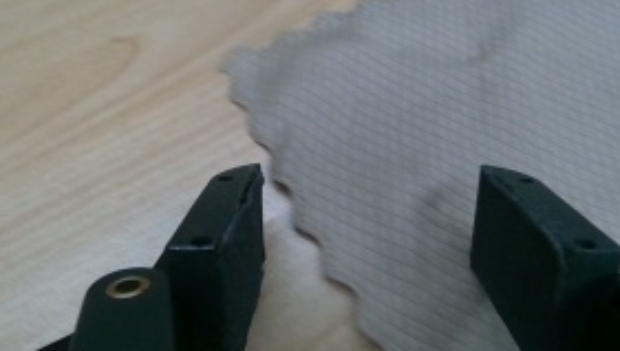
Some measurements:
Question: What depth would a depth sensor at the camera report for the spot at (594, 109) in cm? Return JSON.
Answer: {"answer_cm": 12}

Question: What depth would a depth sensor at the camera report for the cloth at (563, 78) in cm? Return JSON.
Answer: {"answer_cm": 13}

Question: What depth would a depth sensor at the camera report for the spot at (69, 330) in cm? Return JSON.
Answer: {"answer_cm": 10}

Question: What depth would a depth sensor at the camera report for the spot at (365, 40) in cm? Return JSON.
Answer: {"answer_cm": 14}

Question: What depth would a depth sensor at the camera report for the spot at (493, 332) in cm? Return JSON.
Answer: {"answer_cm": 10}

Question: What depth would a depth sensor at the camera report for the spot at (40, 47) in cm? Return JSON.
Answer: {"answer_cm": 14}

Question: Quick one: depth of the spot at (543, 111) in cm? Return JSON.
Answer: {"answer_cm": 12}

